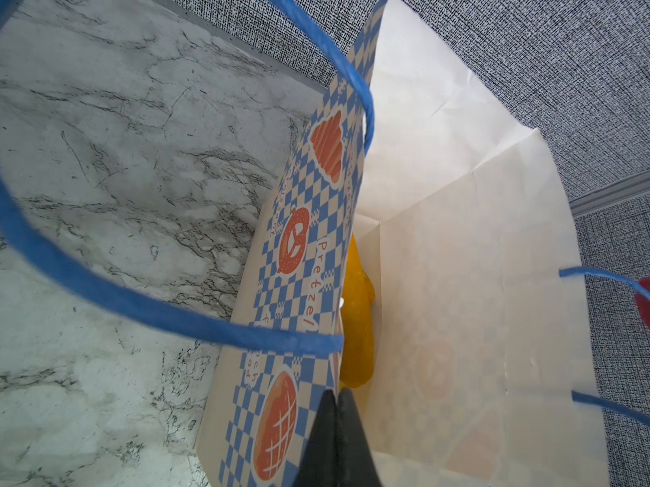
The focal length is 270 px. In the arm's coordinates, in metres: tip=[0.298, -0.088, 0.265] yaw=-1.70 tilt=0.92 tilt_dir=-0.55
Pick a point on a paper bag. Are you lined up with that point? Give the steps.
Paper bag: at (456, 200)
Where the gripper would land, going straight down: (328, 404)
Error right in the image ≈ 0.165 m
Error up in the image ≈ 0.142 m
Image right, in the arm's axes = (cos(yaw), sin(yaw)) = (cos(-1.70), sin(-1.70)) = (-0.129, -0.992)
Image up, in the arm's axes = (-sin(yaw), cos(yaw)) = (0.992, -0.129)
Move = error right × image right + error up × image up = 0.165 × (-0.129, -0.992) + 0.142 × (0.992, -0.129) = (0.120, -0.182) m
New position = tip + move = (0.298, -0.088) + (0.120, -0.182) = (0.418, -0.270) m
Distance to move = √(0.120² + (-0.182)²) = 0.218 m
Lined up (within 0.02 m)? 0.218 ≥ 0.02, so no
